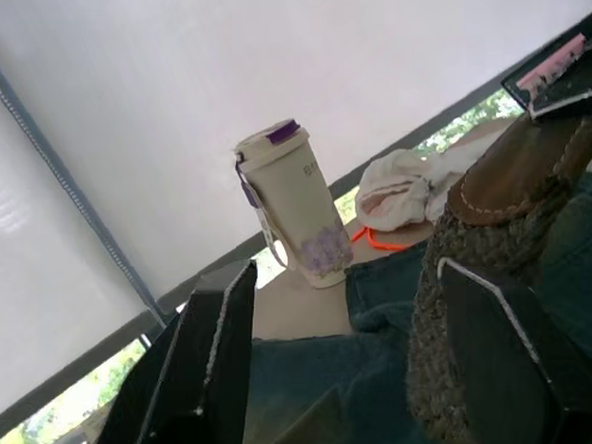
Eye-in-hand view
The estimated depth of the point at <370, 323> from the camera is 39.2 centimeters.
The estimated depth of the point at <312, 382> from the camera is 37.4 centimeters.
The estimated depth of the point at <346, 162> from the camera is 88.9 centimeters.
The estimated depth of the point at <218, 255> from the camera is 78.6 centimeters.
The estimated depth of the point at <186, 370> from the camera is 6.5 centimeters.
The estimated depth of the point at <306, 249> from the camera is 52.8 centimeters.
